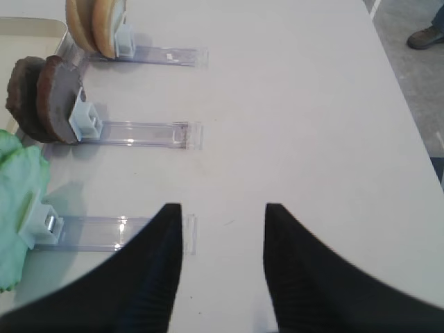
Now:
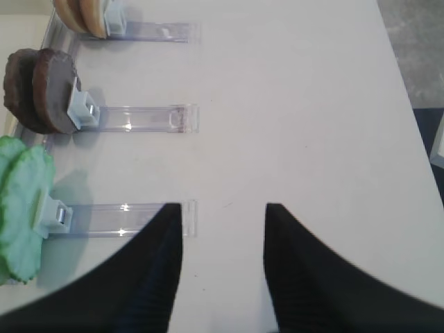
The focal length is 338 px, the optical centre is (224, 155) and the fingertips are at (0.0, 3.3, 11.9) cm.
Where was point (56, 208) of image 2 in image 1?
[46, 214]
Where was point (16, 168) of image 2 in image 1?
[9, 161]
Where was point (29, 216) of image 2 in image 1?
[16, 218]
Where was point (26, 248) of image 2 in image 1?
[7, 253]
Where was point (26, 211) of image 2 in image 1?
[14, 211]
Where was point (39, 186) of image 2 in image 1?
[31, 189]
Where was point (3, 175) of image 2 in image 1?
out of view
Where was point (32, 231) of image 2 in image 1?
[17, 235]
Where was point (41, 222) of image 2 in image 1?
[29, 227]
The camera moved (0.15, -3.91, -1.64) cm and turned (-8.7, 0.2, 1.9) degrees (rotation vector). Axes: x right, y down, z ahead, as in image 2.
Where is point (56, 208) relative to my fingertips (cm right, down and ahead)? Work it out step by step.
Match in image 1: (46, 214)
Lens distortion: small
Without the rotation = (46, 214) rotated by (8.7, -0.2, -1.9) degrees = (49, 168)
Parallax in y = 168 − 208 = -40 px
Pixels from centre = 168 − 155 = 13 px
Depth = (focal length × move down − pixels from centre × move ahead) ÷ parallax = (338 × (-3.91) − 13 × (-1.64)) ÷ (-40) = (-1321.58 − (-21.32)) ÷ (-40) = -1300.26 ÷ (-40) = 32.5 cm
Right of the camera ≈ -15.9 cm
Down from the camera ≈ 5.0 cm
From the fingertips = (right, down, depth) − fingertips = (-15.9, 5.0, 32.5) − (0.0, 3.3, 11.9) = (-15.9, 1.7, 20.6) cm
Would closing now pinch that exact spot? no
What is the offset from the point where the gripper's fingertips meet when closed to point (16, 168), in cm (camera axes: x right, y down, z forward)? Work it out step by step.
Match in image 1: (9, 161)
Lens distortion: small
Without the rotation = (9, 161) rotated by (8.7, -0.2, -1.9) degrees = (5, 117)
Parallax in y = 117 − 168 = -51 px
Pixels from centre = 117 − 155 = -38 px
Depth = (focal length × move down − pixels from centre × move ahead) ÷ parallax = (338 × (-3.91) − (-38) × (-1.64)) ÷ (-51) = (-1321.58 − 62.32) ÷ (-51) = -1383.9 ÷ (-51) = 27.1 cm
Right of the camera ≈ -16.4 cm
Down from the camera ≈ 1.0 cm
From the fingertips = (right, down, depth) − fingertips = (-16.4, 1.0, 27.1) − (0.0, 3.3, 11.9) = (-16.4, -2.3, 15.2) cm
Would closing now pinch that exact spot? no
